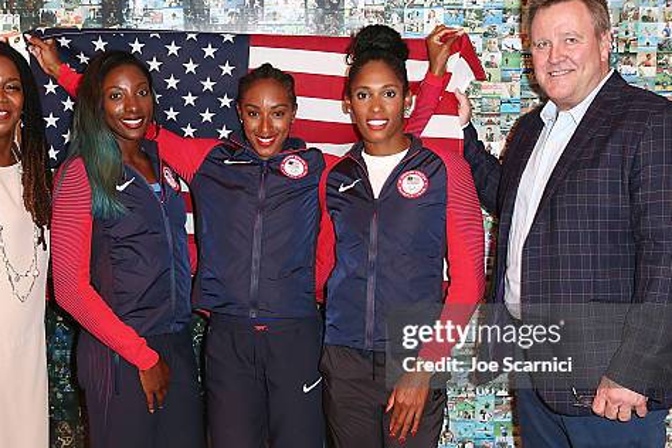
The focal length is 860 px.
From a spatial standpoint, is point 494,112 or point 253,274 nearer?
point 253,274

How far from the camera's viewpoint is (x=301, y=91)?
10.2 feet

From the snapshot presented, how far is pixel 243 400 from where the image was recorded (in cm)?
257

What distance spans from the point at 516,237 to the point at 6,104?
151cm

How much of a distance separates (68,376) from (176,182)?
1028 millimetres

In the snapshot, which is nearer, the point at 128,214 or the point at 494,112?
the point at 128,214

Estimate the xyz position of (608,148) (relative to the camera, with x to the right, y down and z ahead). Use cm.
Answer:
(71, -20, 226)

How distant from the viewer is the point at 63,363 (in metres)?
3.25

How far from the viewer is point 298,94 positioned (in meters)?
3.12

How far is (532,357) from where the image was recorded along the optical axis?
8.17ft

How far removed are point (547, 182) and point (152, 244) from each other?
1.17 meters

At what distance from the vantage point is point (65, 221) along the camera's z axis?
2.47 m

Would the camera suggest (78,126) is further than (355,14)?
No

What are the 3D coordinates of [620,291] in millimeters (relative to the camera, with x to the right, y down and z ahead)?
(753, 179, 2291)

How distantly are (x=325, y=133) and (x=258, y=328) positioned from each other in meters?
0.87

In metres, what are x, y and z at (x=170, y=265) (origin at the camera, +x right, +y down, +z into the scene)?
(-0.51, 0.13, 2.60)

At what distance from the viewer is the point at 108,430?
99.4 inches

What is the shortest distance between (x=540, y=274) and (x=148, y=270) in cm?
114

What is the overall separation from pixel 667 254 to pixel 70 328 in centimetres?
216

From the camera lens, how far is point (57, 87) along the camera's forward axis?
307 centimetres

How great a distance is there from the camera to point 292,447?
8.55 ft
